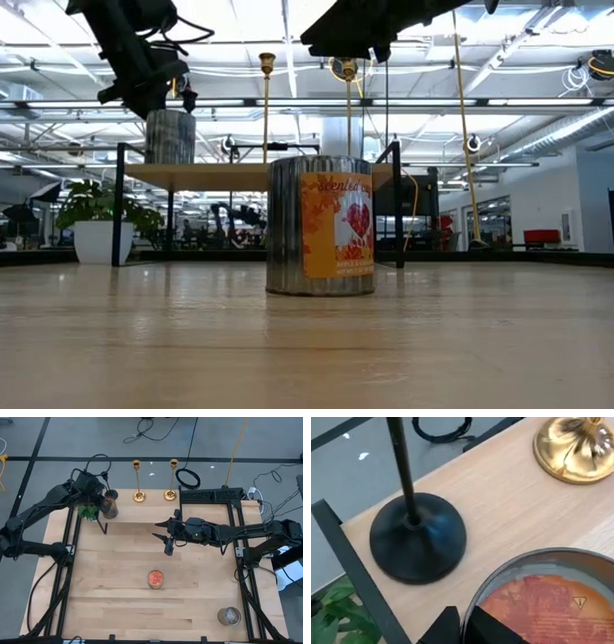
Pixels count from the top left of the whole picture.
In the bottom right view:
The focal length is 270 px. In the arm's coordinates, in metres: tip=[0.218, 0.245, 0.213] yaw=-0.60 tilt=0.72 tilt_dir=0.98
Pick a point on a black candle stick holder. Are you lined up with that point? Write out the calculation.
Black candle stick holder: pixel (416, 535)
Going straight down, the gripper lands at: (450, 637)
Error right in the picture ≈ -0.022 m
Error up in the picture ≈ 0.064 m
Picture right, in the arm's axes = (cos(yaw), sin(yaw)) = (cos(-0.60), sin(-0.60)) = (0.825, -0.565)
Picture up, in the arm's axes = (-sin(yaw), cos(yaw)) = (0.565, 0.825)
Move = error right × picture right + error up × picture up = -0.022 × (0.825, -0.565) + 0.064 × (0.565, 0.825) = (0.018, 0.065) m
Target = tip + move = (0.218, 0.245) + (0.018, 0.065) = (0.236, 0.310) m
Length of the move = √(0.018² + 0.065²) = 0.067 m
Lined up (within 0.02 m)? 0.067 ≥ 0.02, so no
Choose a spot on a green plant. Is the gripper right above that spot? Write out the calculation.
Green plant: pixel (314, 640)
Going straight down, the gripper lands at: (450, 637)
Error right in the picture ≈ -0.103 m
Error up in the picture ≈ 0.001 m
Picture right, in the arm's axes = (cos(yaw), sin(yaw)) = (cos(-0.60), sin(-0.60)) = (0.825, -0.565)
Picture up, in the arm's axes = (-sin(yaw), cos(yaw)) = (0.565, 0.825)
Move = error right × picture right + error up × picture up = -0.103 × (0.825, -0.565) + 0.001 × (0.565, 0.825) = (-0.084, 0.059) m
Target = tip + move = (0.218, 0.245) + (-0.084, 0.059) = (0.134, 0.304) m
Length of the move = √((-0.084)² + 0.059²) = 0.103 m
Lined up (within 0.02 m)? 0.103 ≥ 0.02, so no
